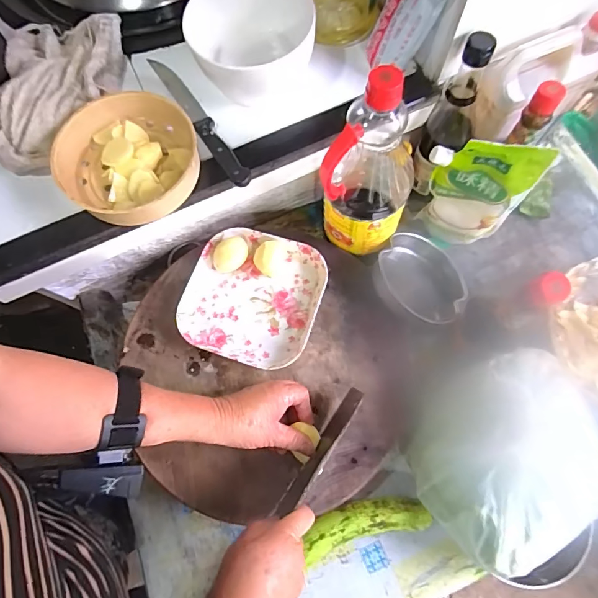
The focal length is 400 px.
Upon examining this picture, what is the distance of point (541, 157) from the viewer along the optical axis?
46.4 cm

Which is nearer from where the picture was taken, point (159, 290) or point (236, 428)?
point (236, 428)

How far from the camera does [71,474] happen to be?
1.141 ft

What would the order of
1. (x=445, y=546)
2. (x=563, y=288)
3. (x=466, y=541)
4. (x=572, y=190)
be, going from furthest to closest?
(x=572, y=190) → (x=445, y=546) → (x=466, y=541) → (x=563, y=288)

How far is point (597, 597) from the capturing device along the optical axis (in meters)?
1.04

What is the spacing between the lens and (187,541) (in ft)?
1.63

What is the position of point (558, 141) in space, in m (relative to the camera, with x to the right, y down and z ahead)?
(0.447, -0.272, 0.685)

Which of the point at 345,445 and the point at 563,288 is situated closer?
the point at 563,288

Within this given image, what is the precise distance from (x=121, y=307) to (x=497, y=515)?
55.0 cm

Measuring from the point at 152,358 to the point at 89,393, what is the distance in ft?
0.64

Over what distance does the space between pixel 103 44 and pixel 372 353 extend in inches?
21.00

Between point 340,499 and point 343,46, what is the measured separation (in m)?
0.58

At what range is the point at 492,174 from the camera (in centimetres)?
49.9

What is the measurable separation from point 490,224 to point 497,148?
0.13m

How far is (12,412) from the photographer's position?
0.960ft

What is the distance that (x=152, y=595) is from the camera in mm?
479

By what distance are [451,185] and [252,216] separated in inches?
11.57

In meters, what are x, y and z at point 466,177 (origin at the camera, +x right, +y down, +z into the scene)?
(0.223, -0.161, 0.528)

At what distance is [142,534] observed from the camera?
50.5 centimetres

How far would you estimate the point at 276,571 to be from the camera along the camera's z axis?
34.8 centimetres

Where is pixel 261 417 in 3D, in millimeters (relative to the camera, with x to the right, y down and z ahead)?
(-39, 123, 414)

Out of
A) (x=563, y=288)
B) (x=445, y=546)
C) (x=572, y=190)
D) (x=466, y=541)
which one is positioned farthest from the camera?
(x=572, y=190)

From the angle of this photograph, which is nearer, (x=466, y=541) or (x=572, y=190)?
(x=466, y=541)
